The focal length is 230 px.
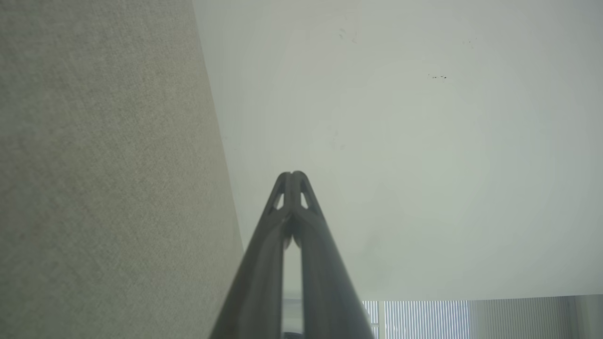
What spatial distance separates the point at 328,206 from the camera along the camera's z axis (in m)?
0.822

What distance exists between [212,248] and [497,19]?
757 millimetres

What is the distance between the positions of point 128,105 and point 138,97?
14mm

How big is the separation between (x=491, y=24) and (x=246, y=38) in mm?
560

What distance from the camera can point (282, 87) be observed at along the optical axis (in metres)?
0.587

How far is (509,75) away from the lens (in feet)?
1.859

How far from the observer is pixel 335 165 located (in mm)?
730

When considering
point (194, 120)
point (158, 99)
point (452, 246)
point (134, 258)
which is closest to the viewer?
point (134, 258)

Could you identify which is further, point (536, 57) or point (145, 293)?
point (536, 57)

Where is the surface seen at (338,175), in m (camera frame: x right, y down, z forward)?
(0.128, 0.046, 0.752)

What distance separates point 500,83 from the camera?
58.0 centimetres

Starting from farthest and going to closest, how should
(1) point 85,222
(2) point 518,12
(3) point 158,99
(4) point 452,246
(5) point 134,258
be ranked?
1. (4) point 452,246
2. (2) point 518,12
3. (3) point 158,99
4. (5) point 134,258
5. (1) point 85,222

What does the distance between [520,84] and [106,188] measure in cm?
86.0

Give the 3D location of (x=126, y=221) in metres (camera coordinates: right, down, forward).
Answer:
(-0.138, 0.048, 0.180)

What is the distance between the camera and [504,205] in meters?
0.786

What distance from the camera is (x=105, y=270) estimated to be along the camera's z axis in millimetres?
161

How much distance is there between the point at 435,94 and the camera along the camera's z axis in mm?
599

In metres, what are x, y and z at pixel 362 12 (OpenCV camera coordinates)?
(0.136, -0.325, 0.495)

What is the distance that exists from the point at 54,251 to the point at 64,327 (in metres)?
0.052

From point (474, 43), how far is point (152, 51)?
2.161 ft

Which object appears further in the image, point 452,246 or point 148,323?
point 452,246

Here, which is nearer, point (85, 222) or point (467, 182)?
point (85, 222)

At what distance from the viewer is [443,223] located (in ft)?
2.787
